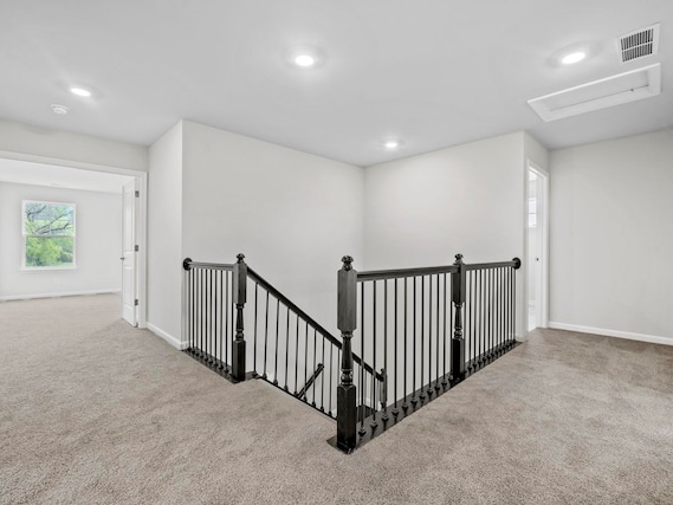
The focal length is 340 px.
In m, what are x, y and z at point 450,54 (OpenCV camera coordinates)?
(0.77, -1.34, 2.34)

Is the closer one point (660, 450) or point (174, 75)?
point (660, 450)

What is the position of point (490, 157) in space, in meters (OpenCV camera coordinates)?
(1.80, -1.11, 4.04)

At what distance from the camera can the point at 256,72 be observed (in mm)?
2577

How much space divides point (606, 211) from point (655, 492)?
138 inches

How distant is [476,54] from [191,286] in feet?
10.6

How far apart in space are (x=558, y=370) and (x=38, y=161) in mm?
5461

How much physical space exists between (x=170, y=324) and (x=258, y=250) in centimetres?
125

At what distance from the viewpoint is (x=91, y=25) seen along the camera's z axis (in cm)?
202

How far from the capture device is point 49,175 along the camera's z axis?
5.98 meters

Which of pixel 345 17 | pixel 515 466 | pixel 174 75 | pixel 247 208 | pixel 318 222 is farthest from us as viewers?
pixel 318 222

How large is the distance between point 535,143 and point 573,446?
11.1 feet

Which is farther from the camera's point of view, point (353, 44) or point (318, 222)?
point (318, 222)

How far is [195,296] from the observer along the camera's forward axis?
354 centimetres

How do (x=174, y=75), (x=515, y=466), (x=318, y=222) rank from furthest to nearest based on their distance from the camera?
(x=318, y=222) > (x=174, y=75) > (x=515, y=466)

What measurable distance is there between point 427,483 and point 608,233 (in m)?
3.97

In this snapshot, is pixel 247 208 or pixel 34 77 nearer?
pixel 34 77

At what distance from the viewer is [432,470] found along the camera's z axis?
62.9 inches

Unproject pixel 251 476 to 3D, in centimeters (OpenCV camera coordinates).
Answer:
(-39, 101, 155)

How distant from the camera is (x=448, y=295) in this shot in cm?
456

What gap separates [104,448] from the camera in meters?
1.77

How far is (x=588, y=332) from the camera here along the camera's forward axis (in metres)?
4.15

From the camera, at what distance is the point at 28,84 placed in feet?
8.95
